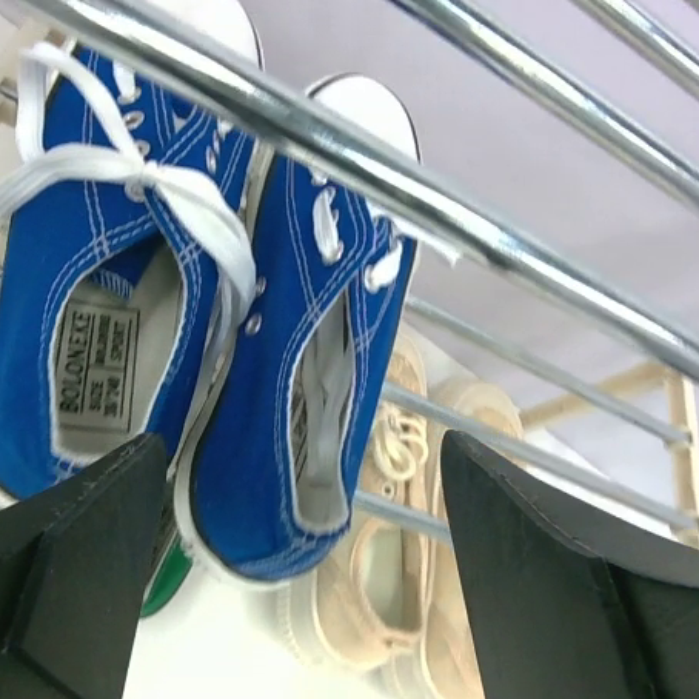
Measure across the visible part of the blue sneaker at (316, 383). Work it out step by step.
Physical span ≈ 5.5 cm
Opposite edges: (230, 361), (377, 400)
Apparent span = √((377 - 230)² + (400 - 361)²) = 152 px
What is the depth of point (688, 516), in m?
0.364
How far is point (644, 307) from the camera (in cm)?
11.8
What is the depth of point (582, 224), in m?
0.419
